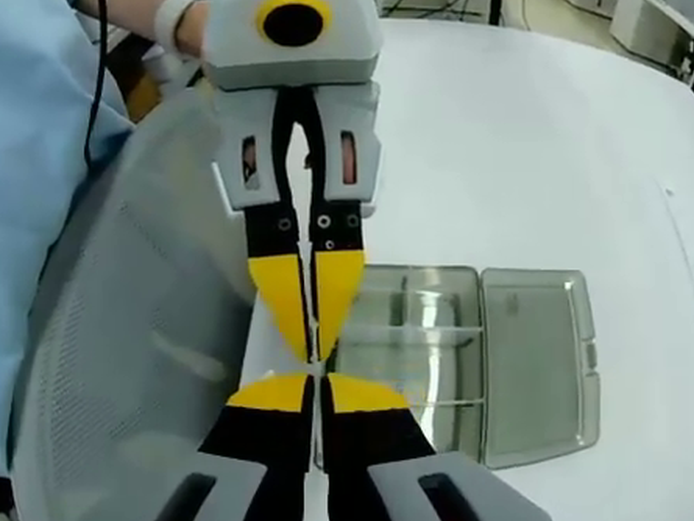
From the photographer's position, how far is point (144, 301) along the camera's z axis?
250 mm

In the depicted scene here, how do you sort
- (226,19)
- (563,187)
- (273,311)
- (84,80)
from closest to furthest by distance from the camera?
(226,19)
(273,311)
(84,80)
(563,187)

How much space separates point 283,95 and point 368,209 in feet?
0.22

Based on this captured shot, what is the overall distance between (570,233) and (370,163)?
296mm

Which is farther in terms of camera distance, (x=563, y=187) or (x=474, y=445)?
(x=563, y=187)

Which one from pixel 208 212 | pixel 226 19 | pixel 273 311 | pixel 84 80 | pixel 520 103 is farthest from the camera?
pixel 520 103

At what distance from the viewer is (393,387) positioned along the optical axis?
0.26 m

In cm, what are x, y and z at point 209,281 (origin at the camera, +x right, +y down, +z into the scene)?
(-13.6, 2.3, 31.0)

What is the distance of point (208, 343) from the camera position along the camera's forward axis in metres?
0.30

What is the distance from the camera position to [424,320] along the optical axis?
0.932ft

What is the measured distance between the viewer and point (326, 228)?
13.6cm

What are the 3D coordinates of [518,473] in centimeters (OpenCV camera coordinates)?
(14.9, 18.5, 21.1)

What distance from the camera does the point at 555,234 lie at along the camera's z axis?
0.31 m

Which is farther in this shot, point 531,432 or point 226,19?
point 531,432

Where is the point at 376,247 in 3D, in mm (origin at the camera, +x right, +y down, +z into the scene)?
(29, -13, 322)

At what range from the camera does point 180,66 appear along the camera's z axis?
1.64 metres

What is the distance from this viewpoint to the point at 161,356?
0.26m

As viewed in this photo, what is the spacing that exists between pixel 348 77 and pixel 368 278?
173 mm

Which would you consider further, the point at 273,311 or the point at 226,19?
the point at 273,311

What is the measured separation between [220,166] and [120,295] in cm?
17.8

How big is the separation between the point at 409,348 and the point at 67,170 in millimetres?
299

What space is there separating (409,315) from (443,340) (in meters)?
0.04

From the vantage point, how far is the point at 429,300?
29.2 cm
